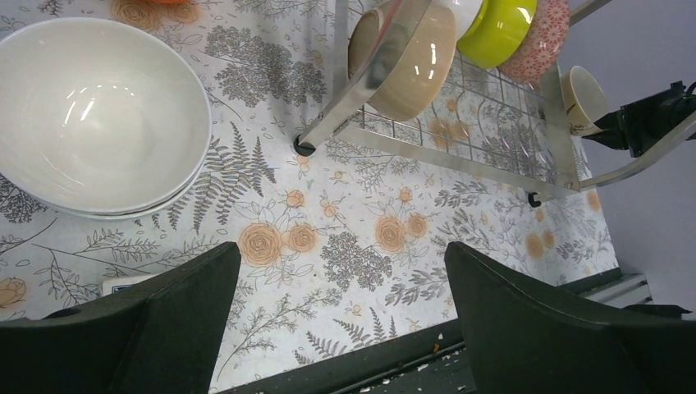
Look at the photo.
### Point (627, 25): more than 57 inches from the lens or not? True or false?
False.

### point (597, 248) further than 19 inches from cam
True or false?
True.

### What's the distance from my viewpoint to point (483, 377)? Report lengths in inches. No need to be exact. Digits only.
4

### If I'm looking through this camera, how far away is point (592, 22)? Report lengths in inches. No need to be exact. Digits only.
27

### Point (171, 222) — depth? Report lengths in inches. No need to be exact. Digits only.
11

### Given 2 inches, is point (204, 323) nearer the camera than that? True or false?
False.

